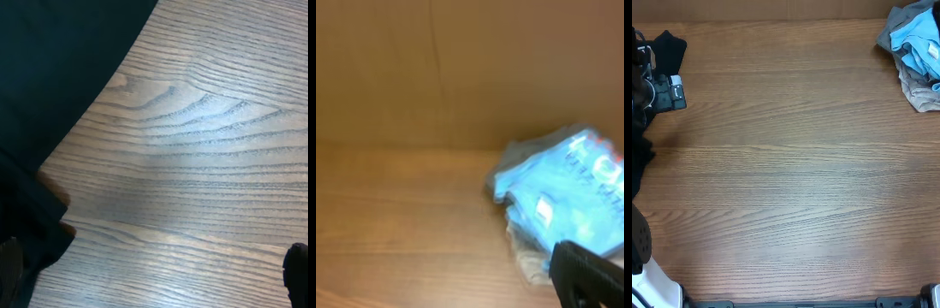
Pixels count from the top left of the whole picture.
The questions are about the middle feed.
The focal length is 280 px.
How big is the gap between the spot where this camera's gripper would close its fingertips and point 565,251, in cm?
4.6

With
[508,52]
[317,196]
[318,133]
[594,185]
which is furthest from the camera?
[318,133]

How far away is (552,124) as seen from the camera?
0.607m

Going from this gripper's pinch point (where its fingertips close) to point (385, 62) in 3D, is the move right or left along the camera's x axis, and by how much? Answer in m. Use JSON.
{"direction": "left", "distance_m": 0.136}

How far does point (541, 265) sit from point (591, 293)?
48.7 cm

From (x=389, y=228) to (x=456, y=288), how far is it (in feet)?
0.633

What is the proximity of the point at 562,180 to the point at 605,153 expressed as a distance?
0.290 feet

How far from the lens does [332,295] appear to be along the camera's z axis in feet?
1.711

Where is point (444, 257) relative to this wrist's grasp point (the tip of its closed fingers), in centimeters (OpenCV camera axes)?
(-3.6, 17.7, 47.2)

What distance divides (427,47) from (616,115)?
14.84 inches

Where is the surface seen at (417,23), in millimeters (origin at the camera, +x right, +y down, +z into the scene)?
(-81, -202, 420)

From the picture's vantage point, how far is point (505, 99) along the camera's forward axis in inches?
21.81

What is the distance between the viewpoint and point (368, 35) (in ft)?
1.438

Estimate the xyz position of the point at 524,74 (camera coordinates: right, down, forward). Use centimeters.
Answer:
(9.1, -13.8, 49.9)

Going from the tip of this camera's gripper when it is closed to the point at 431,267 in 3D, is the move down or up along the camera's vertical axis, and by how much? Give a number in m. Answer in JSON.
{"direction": "down", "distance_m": 0.194}

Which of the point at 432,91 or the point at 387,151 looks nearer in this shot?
the point at 432,91

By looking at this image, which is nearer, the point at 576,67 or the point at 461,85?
the point at 576,67

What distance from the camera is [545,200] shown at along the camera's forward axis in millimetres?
492

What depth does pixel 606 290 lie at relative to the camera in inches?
2.97

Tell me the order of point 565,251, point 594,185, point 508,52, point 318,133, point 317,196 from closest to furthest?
1. point 565,251
2. point 508,52
3. point 594,185
4. point 317,196
5. point 318,133

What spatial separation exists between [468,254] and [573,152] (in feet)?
0.919

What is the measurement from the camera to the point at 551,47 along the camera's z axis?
1.486 feet

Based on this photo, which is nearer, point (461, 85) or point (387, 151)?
point (461, 85)

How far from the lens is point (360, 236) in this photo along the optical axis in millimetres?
591

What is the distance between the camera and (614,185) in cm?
49.9

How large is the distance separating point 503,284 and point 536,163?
0.234 meters

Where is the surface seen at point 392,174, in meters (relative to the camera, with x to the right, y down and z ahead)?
(-0.196, 0.053, 0.682)
